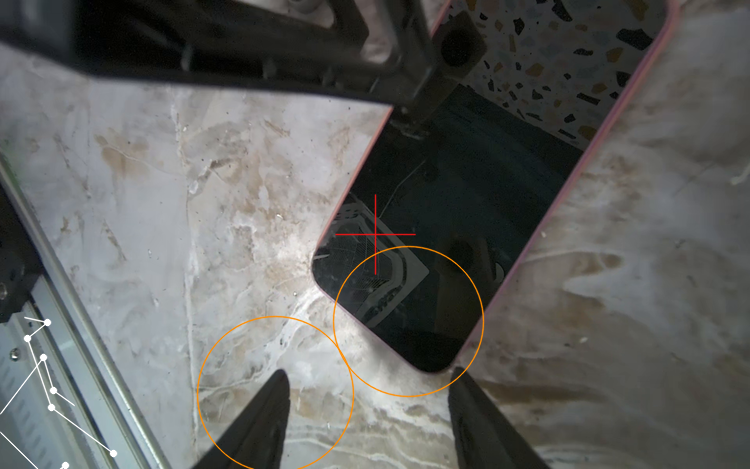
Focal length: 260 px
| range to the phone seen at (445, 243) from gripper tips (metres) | 0.061 |
